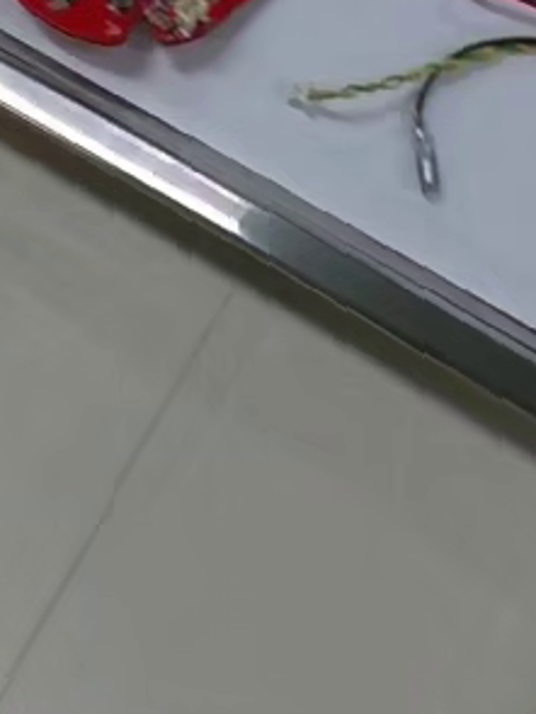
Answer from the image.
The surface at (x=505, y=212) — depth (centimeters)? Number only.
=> 27.9
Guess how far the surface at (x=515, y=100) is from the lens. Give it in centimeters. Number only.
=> 28.3
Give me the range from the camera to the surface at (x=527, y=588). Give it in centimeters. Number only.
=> 26.6
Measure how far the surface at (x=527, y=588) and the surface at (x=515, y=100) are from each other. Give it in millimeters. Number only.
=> 135
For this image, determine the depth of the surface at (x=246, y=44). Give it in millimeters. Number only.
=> 291
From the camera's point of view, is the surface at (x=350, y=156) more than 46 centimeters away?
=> No
